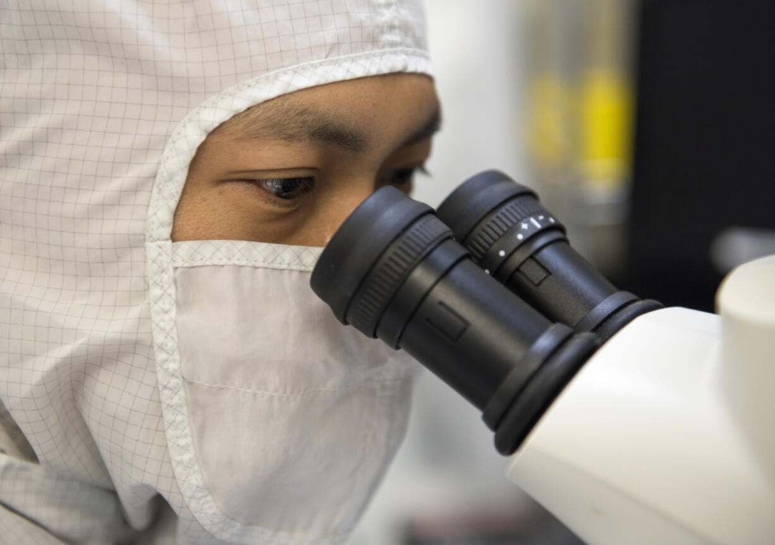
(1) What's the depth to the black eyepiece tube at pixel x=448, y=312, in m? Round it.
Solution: 0.31
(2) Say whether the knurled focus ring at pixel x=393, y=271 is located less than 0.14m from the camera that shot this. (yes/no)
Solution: no
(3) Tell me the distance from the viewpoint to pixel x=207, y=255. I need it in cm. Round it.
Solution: 34
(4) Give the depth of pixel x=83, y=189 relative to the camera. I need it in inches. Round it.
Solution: 13
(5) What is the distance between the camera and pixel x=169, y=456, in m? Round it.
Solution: 0.35
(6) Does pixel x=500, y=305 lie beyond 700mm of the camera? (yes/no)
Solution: no
